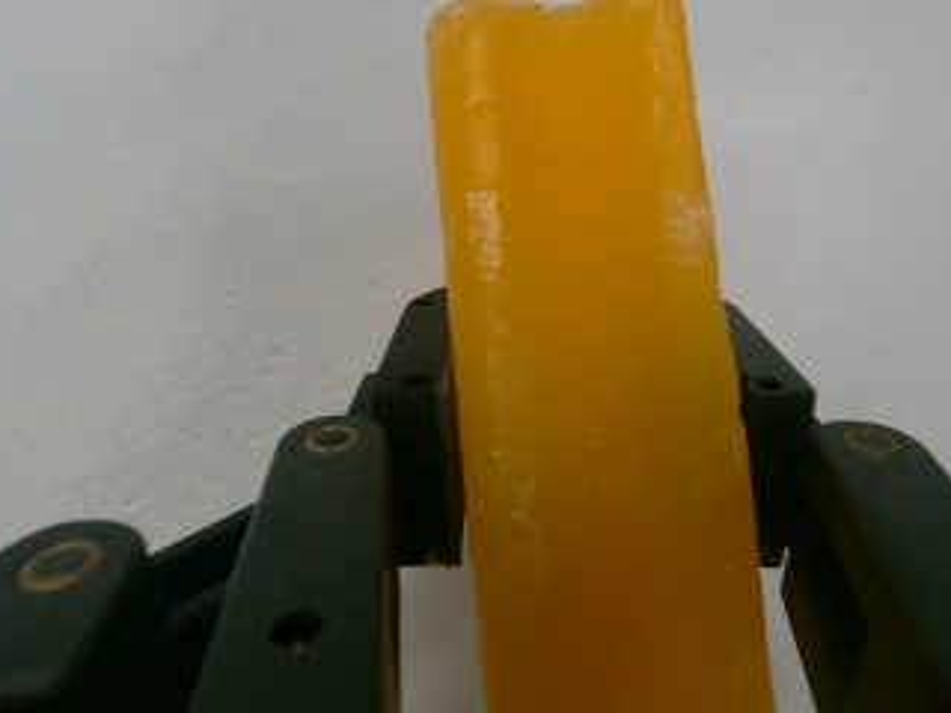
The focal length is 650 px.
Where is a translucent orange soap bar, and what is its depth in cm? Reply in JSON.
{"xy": [604, 438], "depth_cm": 7.5}
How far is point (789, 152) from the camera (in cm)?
14.1
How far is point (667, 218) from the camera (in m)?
0.078
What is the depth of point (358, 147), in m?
0.139
